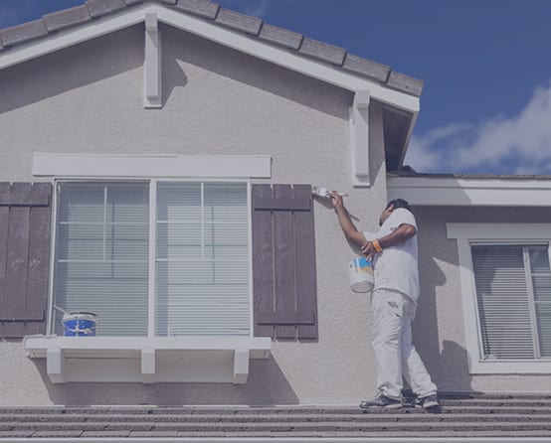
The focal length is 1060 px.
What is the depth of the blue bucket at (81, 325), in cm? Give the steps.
Endpoints: (61, 323), (97, 323)
True span ≈ 28.4 cm
Span in the image = 97 - 61 = 36 px
Depth = focal length * true span / span in the image = 1060 * 28.4 / 36 = 836.2 cm
